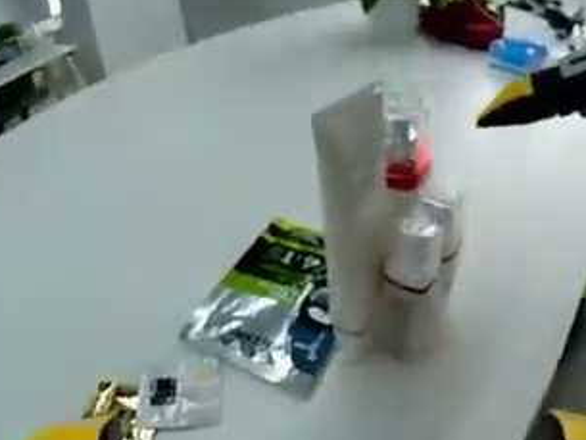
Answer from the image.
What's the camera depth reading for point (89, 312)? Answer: ~13.5 in
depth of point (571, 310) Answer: ~10.9 in
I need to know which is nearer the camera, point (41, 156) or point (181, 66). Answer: point (41, 156)
